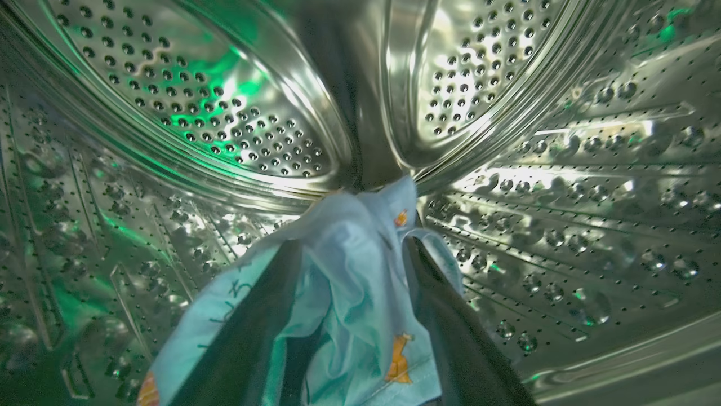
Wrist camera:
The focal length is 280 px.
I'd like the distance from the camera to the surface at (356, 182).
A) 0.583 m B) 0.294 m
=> B)
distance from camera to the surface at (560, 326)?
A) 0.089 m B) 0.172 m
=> B)
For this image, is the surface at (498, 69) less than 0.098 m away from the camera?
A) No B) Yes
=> A)
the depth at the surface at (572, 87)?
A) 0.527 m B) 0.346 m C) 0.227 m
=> C)
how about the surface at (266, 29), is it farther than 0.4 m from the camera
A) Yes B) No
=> B)
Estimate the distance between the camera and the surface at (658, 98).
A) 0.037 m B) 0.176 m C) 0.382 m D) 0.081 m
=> B)
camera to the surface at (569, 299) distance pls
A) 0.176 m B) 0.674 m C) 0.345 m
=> A)
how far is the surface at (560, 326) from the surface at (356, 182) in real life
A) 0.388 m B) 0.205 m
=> B)
